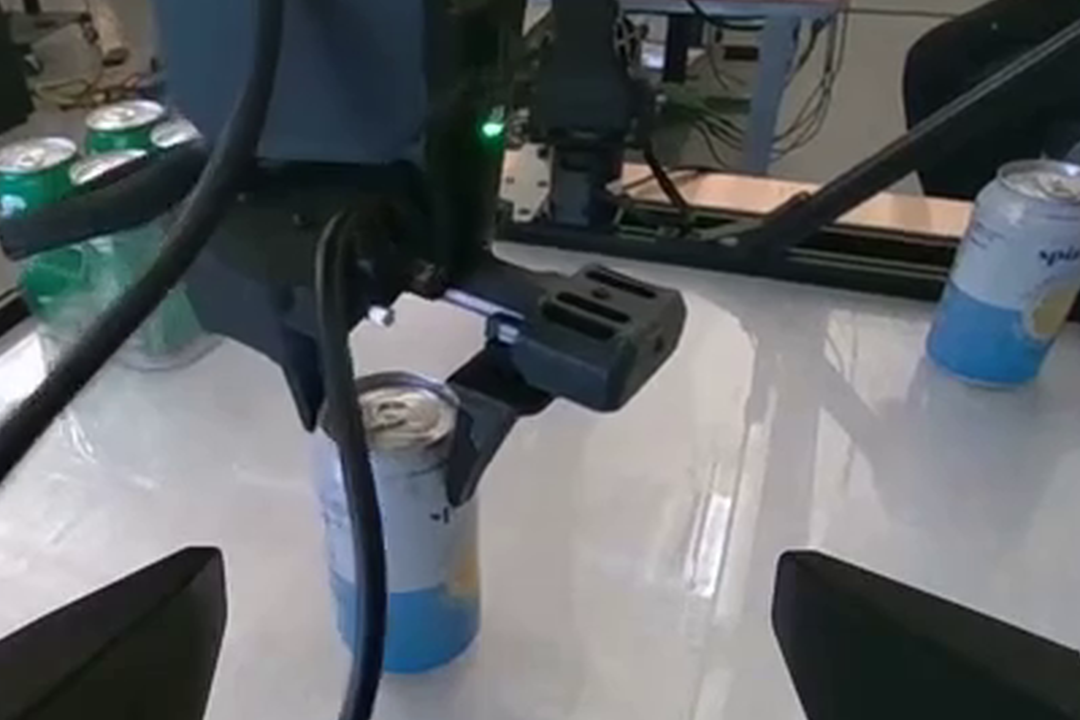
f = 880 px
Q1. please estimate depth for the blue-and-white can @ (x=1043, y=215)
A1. 470 millimetres.

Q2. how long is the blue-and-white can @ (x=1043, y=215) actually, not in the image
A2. 128 millimetres.

